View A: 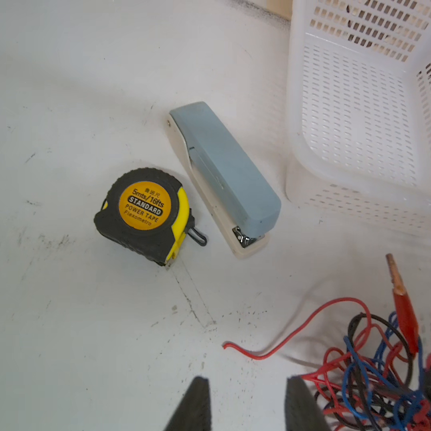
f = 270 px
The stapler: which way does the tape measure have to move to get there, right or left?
right
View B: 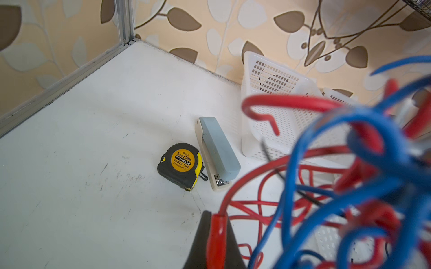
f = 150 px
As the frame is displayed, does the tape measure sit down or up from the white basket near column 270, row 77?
down
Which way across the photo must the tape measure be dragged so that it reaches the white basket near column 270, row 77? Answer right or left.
right
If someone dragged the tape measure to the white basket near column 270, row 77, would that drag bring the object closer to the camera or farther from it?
farther
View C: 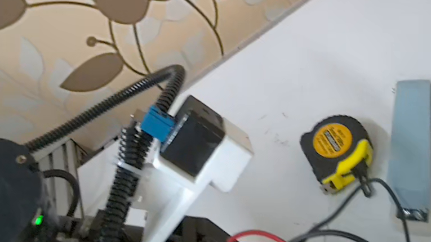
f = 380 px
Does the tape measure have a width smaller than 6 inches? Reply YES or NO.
YES
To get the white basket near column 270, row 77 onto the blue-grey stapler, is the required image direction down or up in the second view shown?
down
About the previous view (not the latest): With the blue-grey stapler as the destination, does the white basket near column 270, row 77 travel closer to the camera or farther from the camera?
closer
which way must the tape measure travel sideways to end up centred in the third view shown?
left
